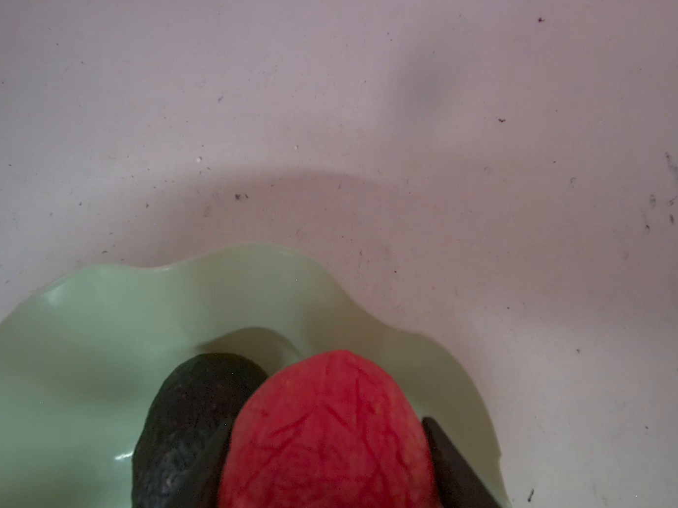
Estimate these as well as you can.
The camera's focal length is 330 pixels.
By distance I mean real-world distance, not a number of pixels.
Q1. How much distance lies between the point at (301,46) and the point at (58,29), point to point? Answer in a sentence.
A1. Between the point at (301,46) and the point at (58,29), the distance is 5.6 inches.

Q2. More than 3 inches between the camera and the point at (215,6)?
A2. yes

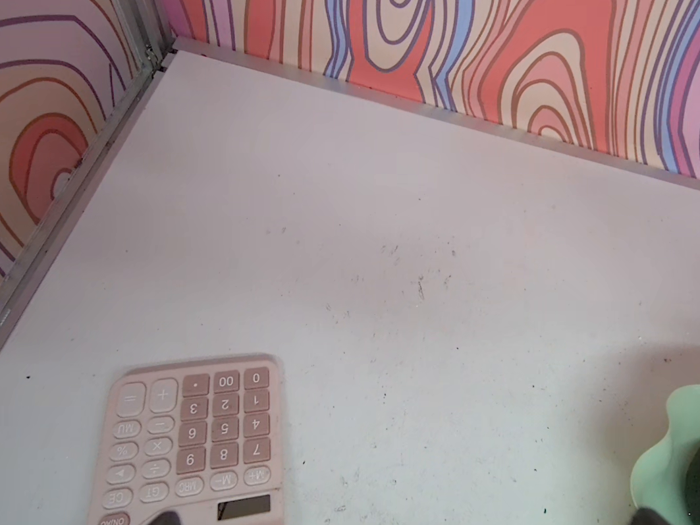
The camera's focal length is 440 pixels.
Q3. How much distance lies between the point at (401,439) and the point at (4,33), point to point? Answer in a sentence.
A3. Between the point at (401,439) and the point at (4,33), the distance is 17.3 inches.

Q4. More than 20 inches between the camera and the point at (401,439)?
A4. no

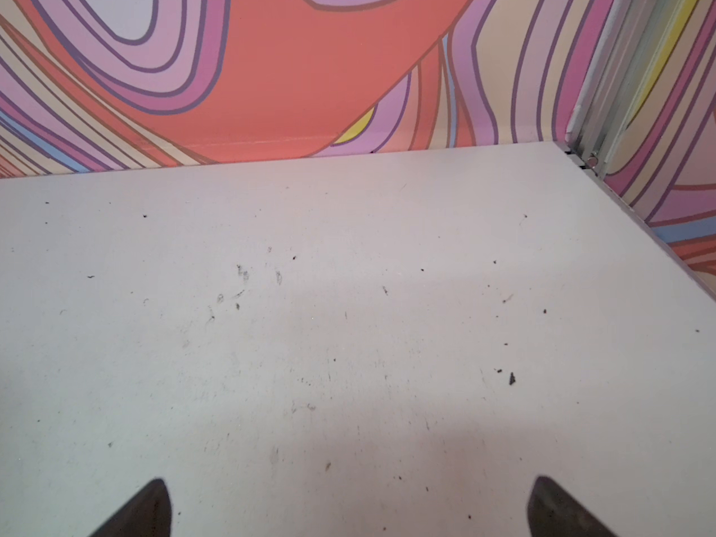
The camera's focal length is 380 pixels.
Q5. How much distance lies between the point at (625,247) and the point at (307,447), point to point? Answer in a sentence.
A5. Between the point at (625,247) and the point at (307,447), the distance is 10.3 inches.

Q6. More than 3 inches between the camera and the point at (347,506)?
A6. yes

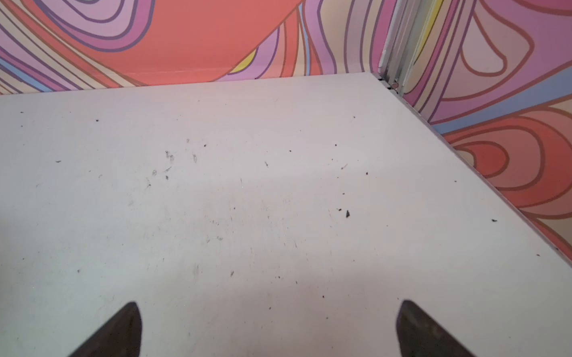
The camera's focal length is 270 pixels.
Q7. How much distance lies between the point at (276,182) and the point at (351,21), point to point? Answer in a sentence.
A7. Between the point at (276,182) and the point at (351,21), the distance is 12.0 inches.

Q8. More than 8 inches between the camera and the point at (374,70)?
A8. yes

